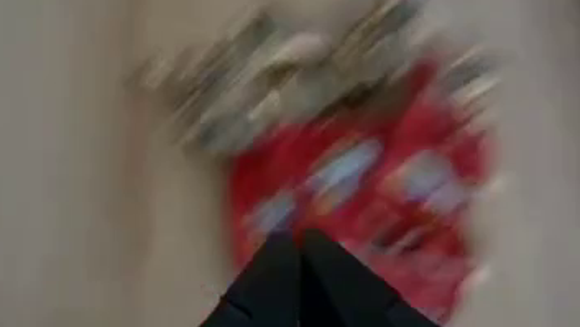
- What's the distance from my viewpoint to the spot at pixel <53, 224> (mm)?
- 219mm
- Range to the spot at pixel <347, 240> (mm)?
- 238mm
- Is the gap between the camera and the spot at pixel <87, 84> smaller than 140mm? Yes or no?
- No
